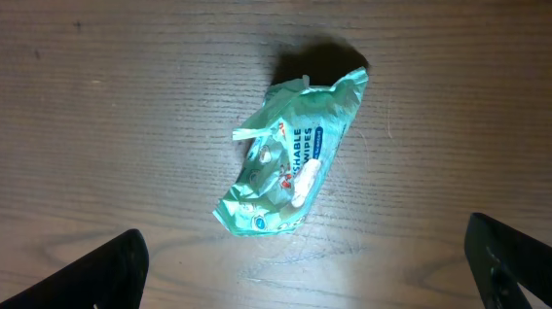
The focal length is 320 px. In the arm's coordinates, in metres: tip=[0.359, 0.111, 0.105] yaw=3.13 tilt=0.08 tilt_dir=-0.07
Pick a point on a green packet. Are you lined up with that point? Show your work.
Green packet: at (300, 123)
Going straight down, the gripper lands at: (307, 144)
Offset right in the picture ≈ -0.004 m
Offset up in the picture ≈ 0.011 m
Picture right, in the arm's axes = (cos(yaw), sin(yaw)) = (cos(3.13), sin(3.13)) = (-1.000, 0.012)
Picture up, in the arm's axes = (-sin(yaw), cos(yaw)) = (-0.012, -1.000)
Move = offset right × picture right + offset up × picture up = -0.004 × (-1.000, 0.012) + 0.011 × (-0.012, -1.000) = (0.004, -0.011) m
Target = tip + move = (0.359, 0.111) + (0.004, -0.011) = (0.363, 0.100) m
Length of the move = √(0.004² + (-0.011)²) = 0.012 m
Lined up (within 0.02 m)? 0.012 < 0.02, so yes
